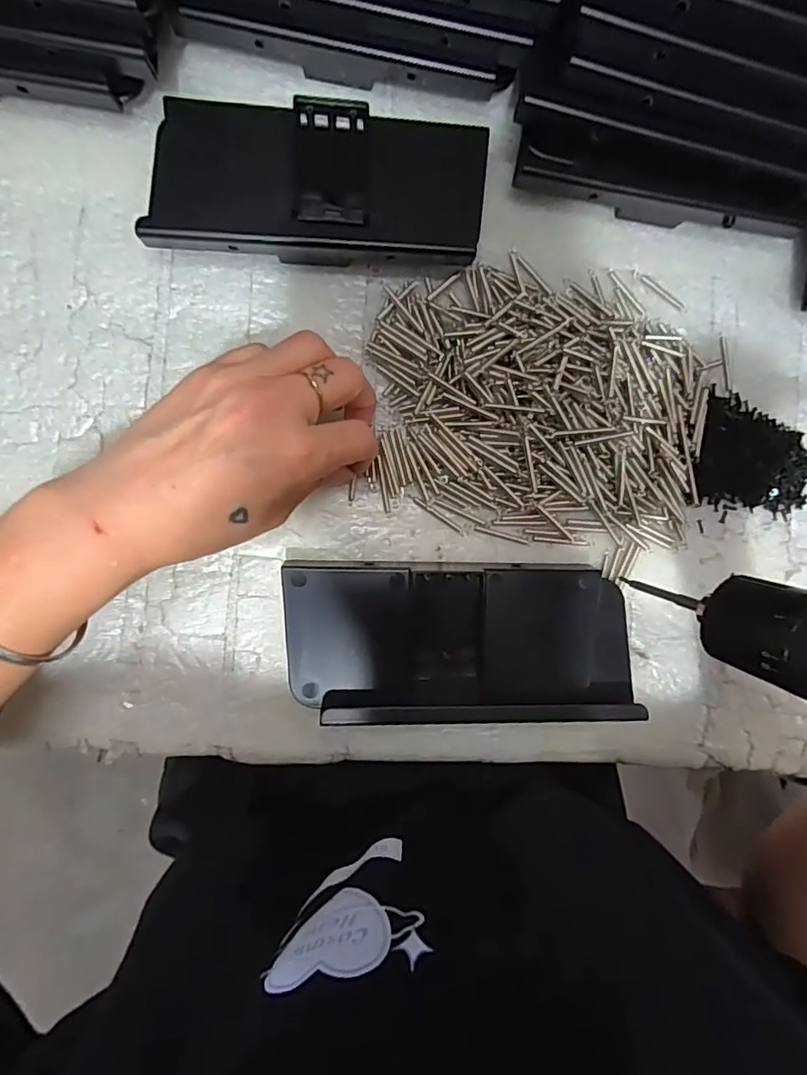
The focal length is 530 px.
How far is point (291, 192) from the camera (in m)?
0.269
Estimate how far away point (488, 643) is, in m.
0.271
